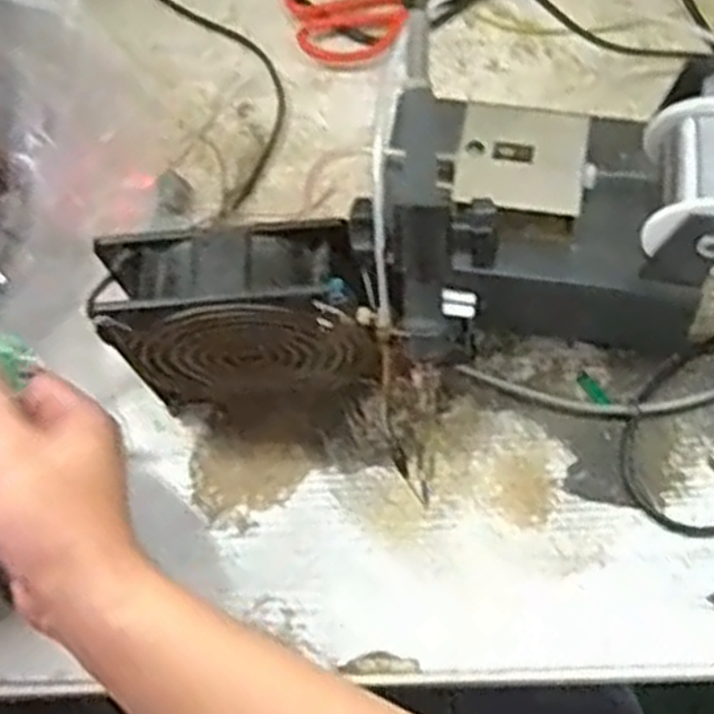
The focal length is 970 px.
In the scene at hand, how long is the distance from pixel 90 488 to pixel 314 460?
138 mm

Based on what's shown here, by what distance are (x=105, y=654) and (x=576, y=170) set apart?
0.310m

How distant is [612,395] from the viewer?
1.738 feet

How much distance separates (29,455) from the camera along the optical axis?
426mm

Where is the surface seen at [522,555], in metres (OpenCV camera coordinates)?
(0.087, 0.104, 0.500)

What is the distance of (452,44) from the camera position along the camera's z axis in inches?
25.43

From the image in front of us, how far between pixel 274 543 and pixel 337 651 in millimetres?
66

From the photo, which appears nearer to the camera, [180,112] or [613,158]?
[613,158]

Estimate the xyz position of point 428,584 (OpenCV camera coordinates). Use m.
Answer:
(0.038, 0.118, 0.502)

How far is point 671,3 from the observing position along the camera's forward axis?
63.7cm

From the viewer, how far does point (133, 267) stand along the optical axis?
0.477 m

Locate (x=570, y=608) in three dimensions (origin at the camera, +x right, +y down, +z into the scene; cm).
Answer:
(10.9, 12.8, 48.3)

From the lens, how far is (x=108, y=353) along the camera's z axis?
1.873ft

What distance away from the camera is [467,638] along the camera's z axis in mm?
486

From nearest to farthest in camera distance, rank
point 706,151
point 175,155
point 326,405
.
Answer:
point 706,151 < point 326,405 < point 175,155

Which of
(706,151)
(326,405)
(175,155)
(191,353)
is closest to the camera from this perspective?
(706,151)

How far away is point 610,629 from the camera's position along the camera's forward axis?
0.476 metres

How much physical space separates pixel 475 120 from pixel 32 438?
26.2 centimetres

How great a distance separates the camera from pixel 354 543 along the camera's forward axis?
20.33 inches

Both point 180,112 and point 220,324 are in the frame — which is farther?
point 180,112

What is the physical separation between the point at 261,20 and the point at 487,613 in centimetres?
42.1

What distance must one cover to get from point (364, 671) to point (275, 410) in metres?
0.147

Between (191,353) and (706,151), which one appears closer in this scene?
(706,151)
